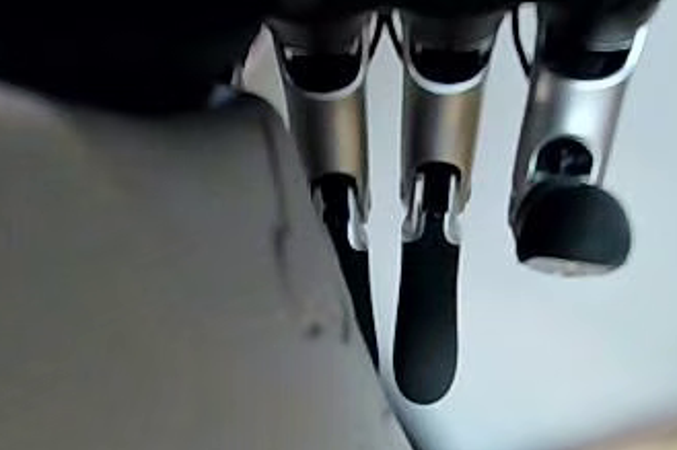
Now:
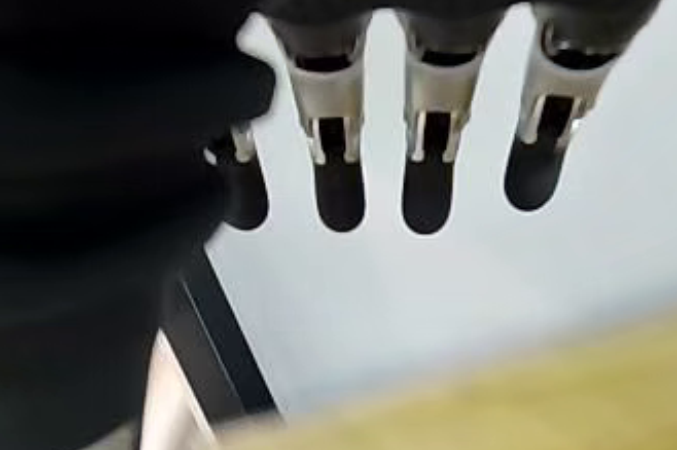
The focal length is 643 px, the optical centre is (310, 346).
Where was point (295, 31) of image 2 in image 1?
on the gripper
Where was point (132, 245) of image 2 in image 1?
on the gripper
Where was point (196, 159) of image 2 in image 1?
on the gripper
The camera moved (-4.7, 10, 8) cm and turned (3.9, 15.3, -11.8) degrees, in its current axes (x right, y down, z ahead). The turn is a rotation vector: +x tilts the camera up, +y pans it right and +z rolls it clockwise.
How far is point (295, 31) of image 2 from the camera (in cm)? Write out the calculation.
Same point in image 1: it moves with the camera, so can't triangulate
Estimated depth ≈ 9.9 cm
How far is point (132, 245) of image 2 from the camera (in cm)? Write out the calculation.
Same point in image 1: it moves with the camera, so can't triangulate
Estimated depth ≈ 5.7 cm
